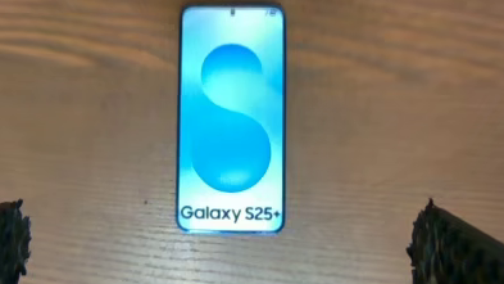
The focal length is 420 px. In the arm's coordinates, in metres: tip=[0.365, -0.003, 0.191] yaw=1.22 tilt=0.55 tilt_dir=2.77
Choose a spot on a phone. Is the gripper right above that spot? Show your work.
Phone: pixel (230, 193)
Spot straight below the gripper: (218, 154)
Offset right in the image ≈ 0.008 m
Offset up in the image ≈ -0.027 m
Image right, in the arm's axes = (cos(yaw), sin(yaw)) = (cos(1.22), sin(1.22)) = (0.344, 0.939)
Image up, in the arm's axes = (-sin(yaw), cos(yaw)) = (-0.939, 0.344)
Move = offset right × image right + offset up × image up = 0.008 × (0.344, 0.939) + (-0.027) × (-0.939, 0.344) = (0.028, -0.002) m
New position = tip + move = (0.365, -0.003) + (0.028, -0.002) = (0.393, -0.005) m
Length of the move = √(0.028² + (-0.002)²) = 0.028 m
Lined up (within 0.02 m)? 0.028 ≥ 0.02, so no
